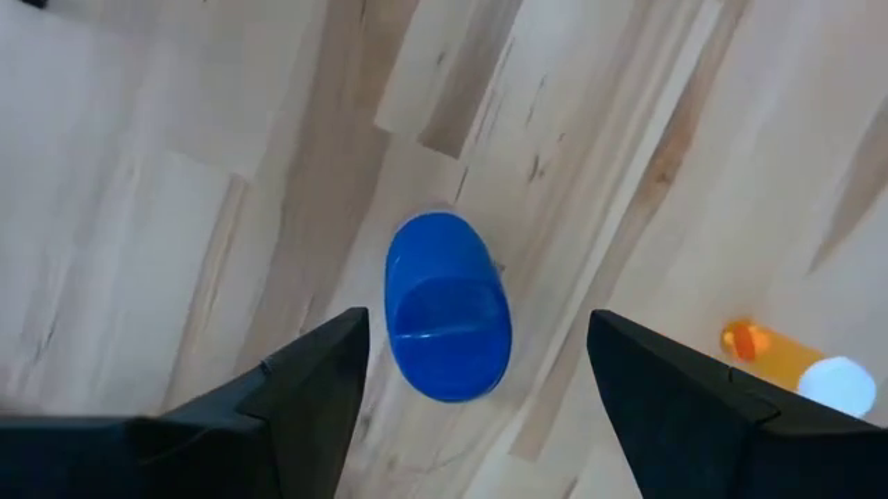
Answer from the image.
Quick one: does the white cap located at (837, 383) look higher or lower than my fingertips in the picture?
The white cap located at (837, 383) is lower in the picture.

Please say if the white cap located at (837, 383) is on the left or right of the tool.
Right.

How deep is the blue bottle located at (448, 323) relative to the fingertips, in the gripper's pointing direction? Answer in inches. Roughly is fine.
1 inch.

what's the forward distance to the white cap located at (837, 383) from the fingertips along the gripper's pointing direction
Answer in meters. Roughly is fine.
0.05 meters.

